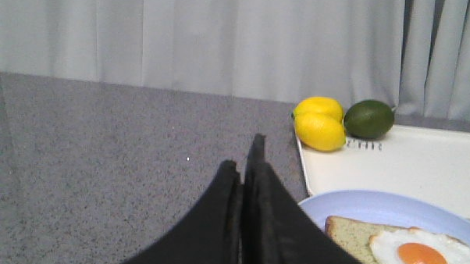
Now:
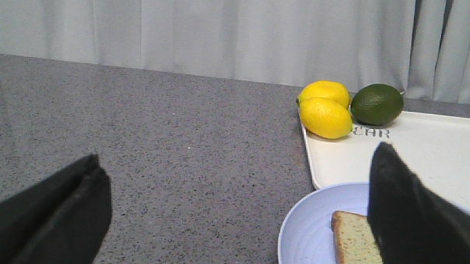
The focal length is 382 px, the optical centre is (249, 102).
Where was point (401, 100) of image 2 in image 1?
[392, 115]
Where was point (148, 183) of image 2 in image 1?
[149, 191]
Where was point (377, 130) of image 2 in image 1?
[369, 143]
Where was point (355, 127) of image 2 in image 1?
[348, 140]
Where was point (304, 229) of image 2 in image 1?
hidden
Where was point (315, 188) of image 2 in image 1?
[310, 195]
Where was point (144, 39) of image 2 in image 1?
[145, 57]
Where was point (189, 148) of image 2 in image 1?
[188, 159]
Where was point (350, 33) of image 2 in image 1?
[342, 52]
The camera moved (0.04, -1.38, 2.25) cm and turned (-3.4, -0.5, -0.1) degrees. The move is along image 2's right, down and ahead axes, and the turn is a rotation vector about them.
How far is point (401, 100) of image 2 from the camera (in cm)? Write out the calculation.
In image 1: (392, 115)
Lens distortion: small
With the camera's turn undone = (392, 115) rotated by (3.4, 0.5, 0.1) degrees = (396, 93)
Shift in y = 93 - 100 = -7 px, too small to triangulate
Depth ~ 60.6 cm
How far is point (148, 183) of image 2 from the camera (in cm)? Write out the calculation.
In image 1: (149, 191)
Lens distortion: small
With the camera's turn undone = (149, 191) rotated by (3.4, 0.5, 0.1) degrees = (154, 167)
Shift in y = 167 - 183 = -16 px
Pixels from centre = 167 - 102 = 65 px
Depth = (focal length * move down - pixels from centre * move ahead) / shift = (382 * (-1.38) - 65 * 2.25) / (-16) = (-527.16 - 146.25) / (-16) = -673.41 / (-16) = 42.1 cm
